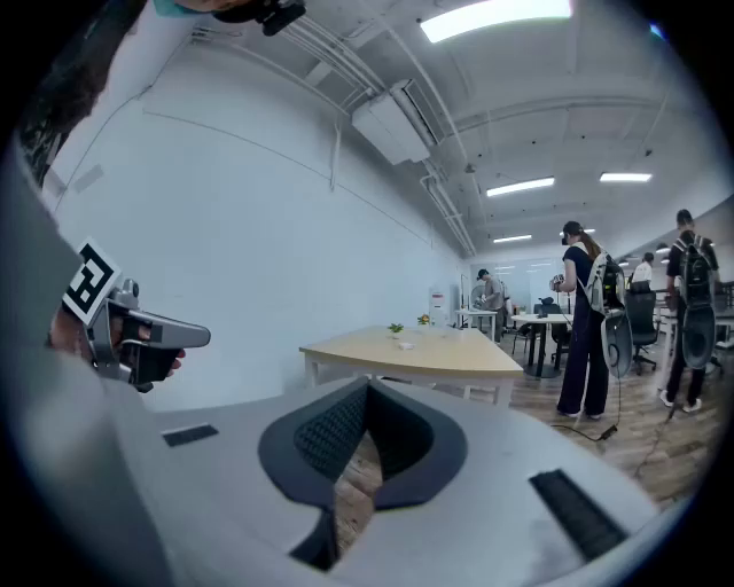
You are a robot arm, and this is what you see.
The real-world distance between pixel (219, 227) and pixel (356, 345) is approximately 1.091 metres.
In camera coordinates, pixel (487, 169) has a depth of 2.854 metres.
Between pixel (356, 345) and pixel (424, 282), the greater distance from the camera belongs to pixel (424, 282).
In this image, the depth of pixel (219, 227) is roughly 0.827 metres.
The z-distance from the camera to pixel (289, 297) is 1.177 metres.
